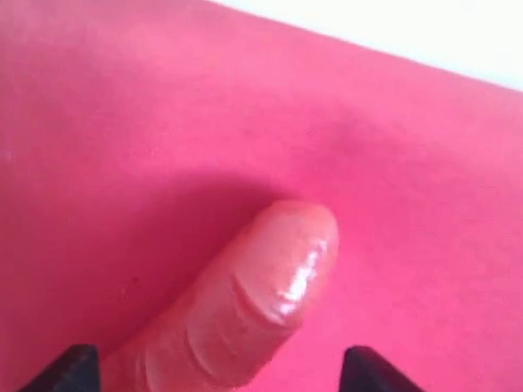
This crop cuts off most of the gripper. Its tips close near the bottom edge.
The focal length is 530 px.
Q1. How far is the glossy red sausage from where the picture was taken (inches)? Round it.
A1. approximately 5 inches

